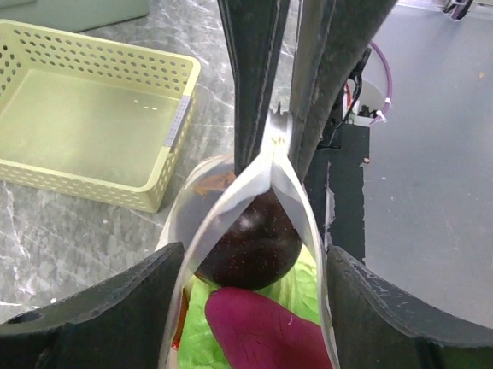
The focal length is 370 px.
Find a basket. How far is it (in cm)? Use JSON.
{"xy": [55, 113], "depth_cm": 53.9}
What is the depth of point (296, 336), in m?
0.156
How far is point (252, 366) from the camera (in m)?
0.152
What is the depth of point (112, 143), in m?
0.526
